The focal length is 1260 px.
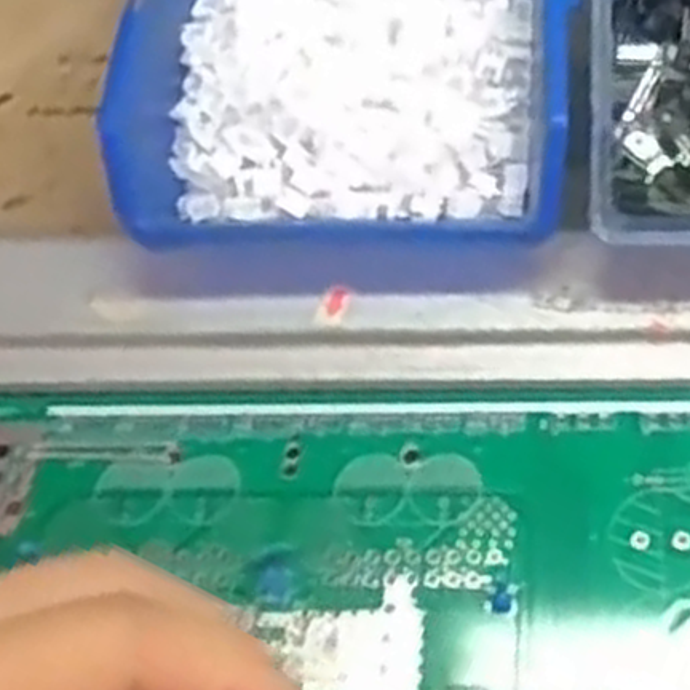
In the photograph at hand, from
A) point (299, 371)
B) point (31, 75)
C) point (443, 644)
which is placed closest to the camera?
point (443, 644)

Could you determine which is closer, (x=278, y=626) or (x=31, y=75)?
(x=278, y=626)

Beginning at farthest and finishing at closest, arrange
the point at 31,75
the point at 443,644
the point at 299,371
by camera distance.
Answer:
the point at 31,75 → the point at 299,371 → the point at 443,644

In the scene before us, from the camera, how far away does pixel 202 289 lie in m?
0.354

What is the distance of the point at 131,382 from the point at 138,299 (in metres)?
0.022

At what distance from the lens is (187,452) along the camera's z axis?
342 mm

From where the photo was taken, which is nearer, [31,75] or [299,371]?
[299,371]

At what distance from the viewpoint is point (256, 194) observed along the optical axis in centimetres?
34.9

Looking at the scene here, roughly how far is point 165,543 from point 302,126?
114 millimetres

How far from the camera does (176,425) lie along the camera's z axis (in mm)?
348

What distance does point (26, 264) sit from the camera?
0.365 meters

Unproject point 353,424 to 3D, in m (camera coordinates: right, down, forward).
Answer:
(0.003, 0.020, 0.338)

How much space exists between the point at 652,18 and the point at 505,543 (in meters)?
0.167

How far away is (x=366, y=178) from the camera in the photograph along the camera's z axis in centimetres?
34.3

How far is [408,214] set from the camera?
0.341 m

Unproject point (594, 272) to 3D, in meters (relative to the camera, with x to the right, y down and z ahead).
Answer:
(0.067, -0.019, 0.332)

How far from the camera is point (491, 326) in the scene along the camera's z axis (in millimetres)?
338

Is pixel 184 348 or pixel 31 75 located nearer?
pixel 184 348

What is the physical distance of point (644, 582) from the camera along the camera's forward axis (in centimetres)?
30.3

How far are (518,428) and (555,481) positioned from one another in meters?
0.017

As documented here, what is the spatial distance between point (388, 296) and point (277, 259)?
0.105 feet

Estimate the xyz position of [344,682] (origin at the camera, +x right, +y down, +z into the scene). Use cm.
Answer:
(0.1, 7.7, 30.6)

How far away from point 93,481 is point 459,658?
10.7cm
